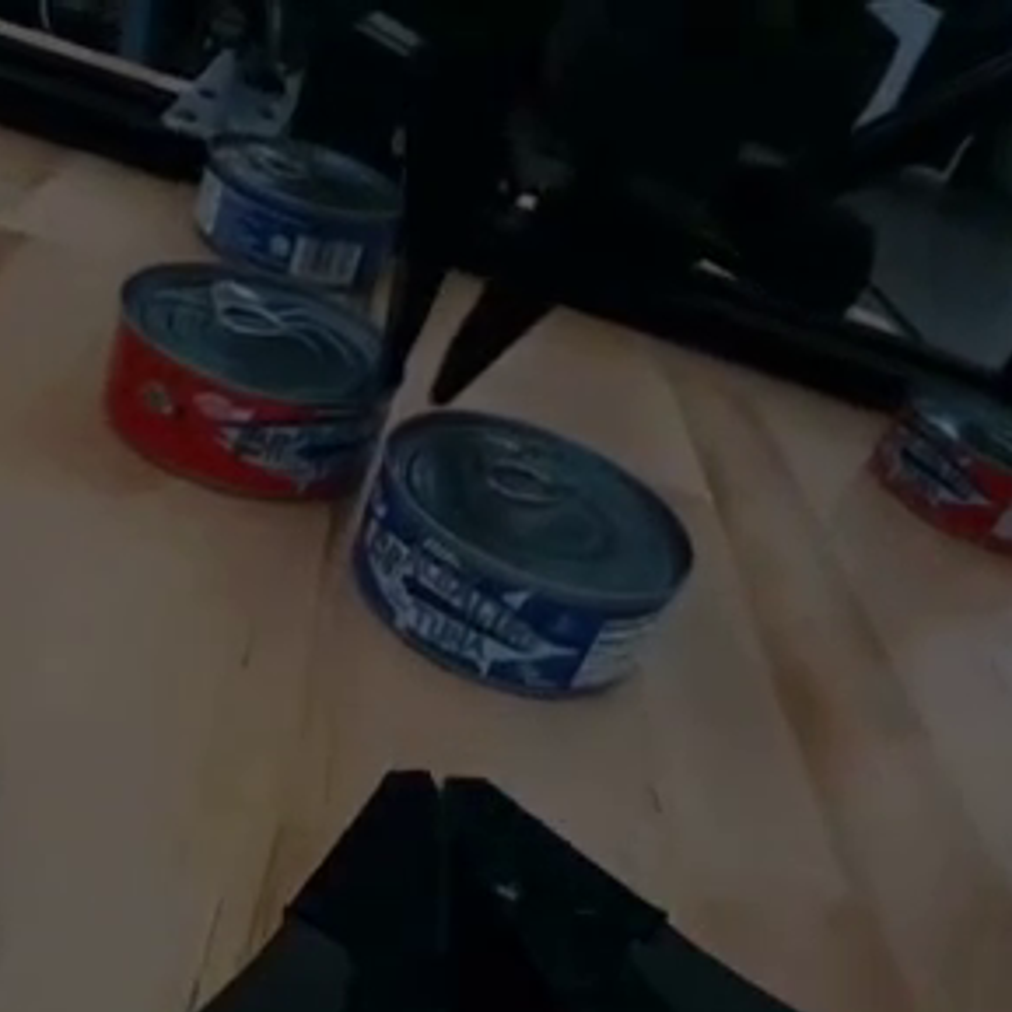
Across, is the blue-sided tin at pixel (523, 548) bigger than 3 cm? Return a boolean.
True
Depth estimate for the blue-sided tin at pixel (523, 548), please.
27.6 cm from the camera.
